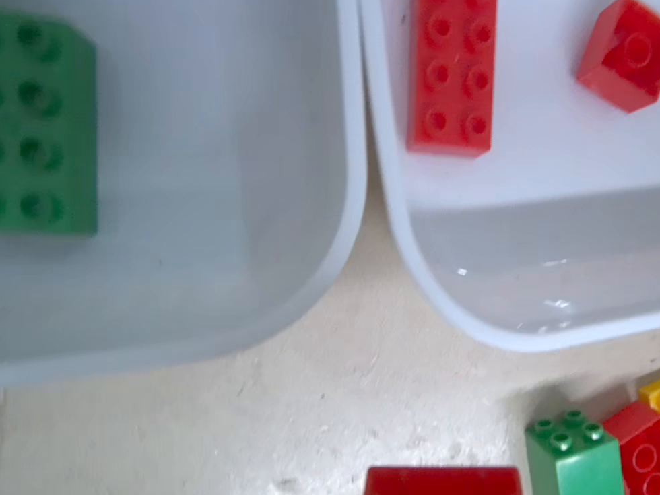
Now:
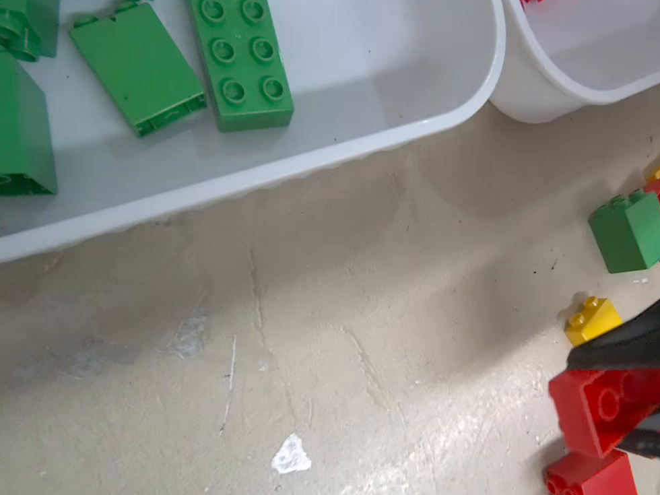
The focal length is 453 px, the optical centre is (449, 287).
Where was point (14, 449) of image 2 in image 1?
out of view
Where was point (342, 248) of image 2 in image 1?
[137, 399]
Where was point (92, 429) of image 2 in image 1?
out of view
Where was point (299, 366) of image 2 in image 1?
out of view
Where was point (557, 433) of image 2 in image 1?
out of view
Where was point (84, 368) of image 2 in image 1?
out of view
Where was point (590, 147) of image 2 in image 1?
hidden
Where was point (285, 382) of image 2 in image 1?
out of view
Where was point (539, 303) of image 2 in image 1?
out of view
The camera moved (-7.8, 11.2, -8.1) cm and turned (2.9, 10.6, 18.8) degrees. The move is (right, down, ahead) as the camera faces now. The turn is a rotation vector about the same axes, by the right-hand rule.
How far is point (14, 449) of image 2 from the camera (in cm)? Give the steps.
Match in image 1: out of view, so can't triangulate
Estimated depth ≈ 17.2 cm
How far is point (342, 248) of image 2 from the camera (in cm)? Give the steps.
Match in image 1: (137, 399)
Lens distortion: small, but non-square pixels can throw off triangulation
Estimated depth ≈ 23.3 cm
